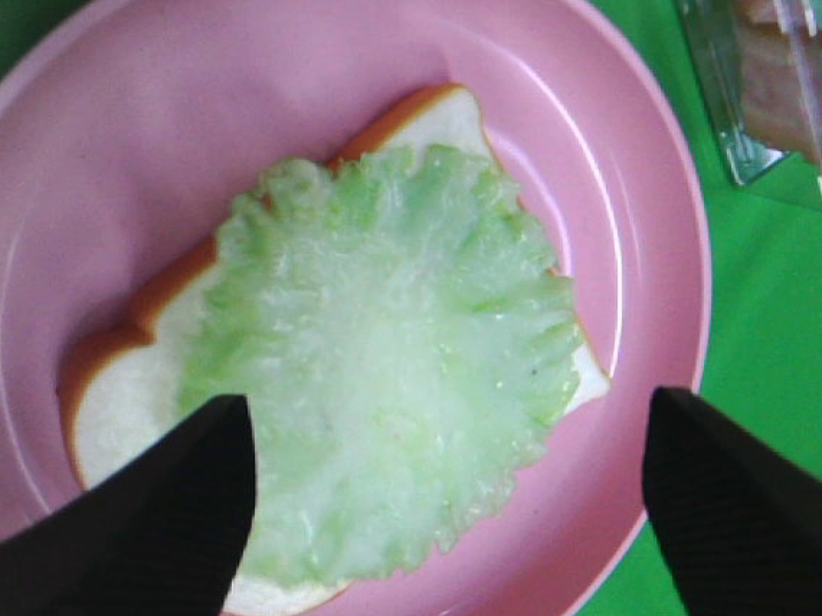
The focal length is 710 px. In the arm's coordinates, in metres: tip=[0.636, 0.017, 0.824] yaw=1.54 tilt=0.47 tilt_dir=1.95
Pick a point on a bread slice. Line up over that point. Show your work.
Bread slice: at (123, 373)
Going straight down, the gripper lands at: (334, 339)
Error right in the image: about -0.048 m
Error up in the image: about -0.004 m
Image right, in the arm's axes = (cos(yaw), sin(yaw)) = (cos(1.54), sin(1.54)) = (0.031, 1.000)
Image up, in the arm's axes = (-sin(yaw), cos(yaw)) = (-1.000, 0.031)
Move = error right * image right + error up * image up = -0.048 * (0.031, 1.000) + (-0.004) * (-1.000, 0.031) = (0.003, -0.048) m
Goal = tip + move = (0.636, 0.017) + (0.003, -0.048) = (0.639, -0.031) m
Distance to move = sqrt(0.003^2 + (-0.048)^2) = 0.048 m
Lined up already (within 0.02 m)? 0.048 >= 0.02, so no
